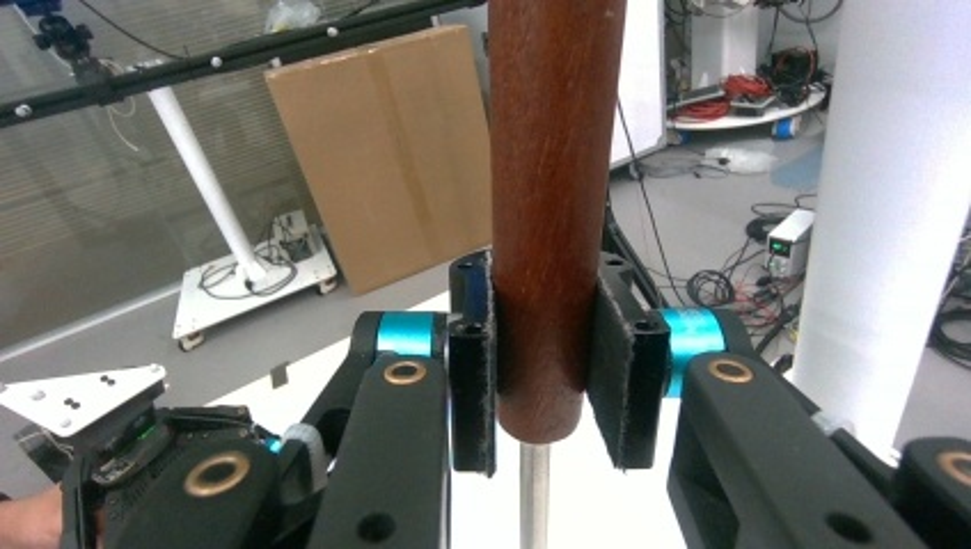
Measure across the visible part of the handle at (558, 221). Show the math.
Real size ≈ 1.9 cm
Edge pixels: (493, 221), (603, 221)
Apparent size = 603 − 493 = 110 px
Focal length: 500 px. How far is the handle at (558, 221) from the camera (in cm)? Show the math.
Depth = focal length × real size ÷ apparent size = 500 × 1.9 ÷ 110 = 8.6 cm
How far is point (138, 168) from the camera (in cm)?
225.0
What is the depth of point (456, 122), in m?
1.987
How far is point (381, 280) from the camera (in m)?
2.167
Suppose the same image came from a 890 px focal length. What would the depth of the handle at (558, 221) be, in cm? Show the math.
Depth = focal length × real size ÷ apparent size = 890 × 1.9 ÷ 110 = 15.4 cm
